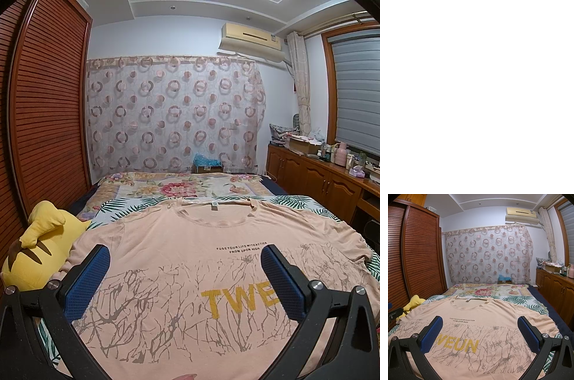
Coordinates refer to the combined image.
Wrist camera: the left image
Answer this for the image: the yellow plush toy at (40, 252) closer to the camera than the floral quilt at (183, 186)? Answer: yes
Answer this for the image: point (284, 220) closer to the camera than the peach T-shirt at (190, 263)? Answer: no
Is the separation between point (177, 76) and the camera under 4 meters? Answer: yes
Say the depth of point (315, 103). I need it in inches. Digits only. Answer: 63.6
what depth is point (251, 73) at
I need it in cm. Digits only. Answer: 180.4
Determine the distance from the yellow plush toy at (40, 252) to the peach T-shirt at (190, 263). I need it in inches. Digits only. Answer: 16.8
